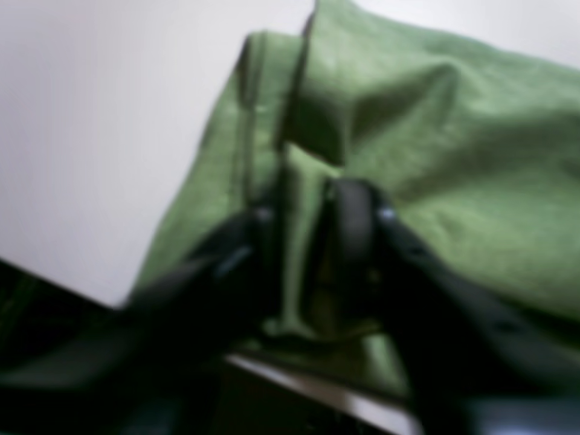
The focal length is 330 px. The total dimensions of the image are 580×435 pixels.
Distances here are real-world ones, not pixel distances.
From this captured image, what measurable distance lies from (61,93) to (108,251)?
0.065 meters

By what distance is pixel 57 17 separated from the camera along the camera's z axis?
14.1 cm

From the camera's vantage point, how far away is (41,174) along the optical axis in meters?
0.127

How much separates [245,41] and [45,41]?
79 mm

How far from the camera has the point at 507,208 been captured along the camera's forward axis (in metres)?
0.125

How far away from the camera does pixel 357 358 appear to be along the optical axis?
0.103 m

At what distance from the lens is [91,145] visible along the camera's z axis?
0.130 metres

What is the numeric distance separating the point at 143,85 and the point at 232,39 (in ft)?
0.135

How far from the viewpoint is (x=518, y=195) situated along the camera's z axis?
127mm

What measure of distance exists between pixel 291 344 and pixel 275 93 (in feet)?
0.301

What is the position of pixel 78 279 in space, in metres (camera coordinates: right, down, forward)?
(-0.074, 0.022, 0.120)

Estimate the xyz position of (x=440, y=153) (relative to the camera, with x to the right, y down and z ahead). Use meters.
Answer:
(0.060, -0.025, 0.126)

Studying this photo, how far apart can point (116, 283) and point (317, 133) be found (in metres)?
0.090

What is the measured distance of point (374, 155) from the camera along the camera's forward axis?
126 millimetres

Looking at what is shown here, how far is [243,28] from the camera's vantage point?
0.143 m

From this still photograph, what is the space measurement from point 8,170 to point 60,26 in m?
0.062

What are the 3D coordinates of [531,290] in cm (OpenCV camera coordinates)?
(8.7, 2.6, 11.2)

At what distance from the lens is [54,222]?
124 millimetres
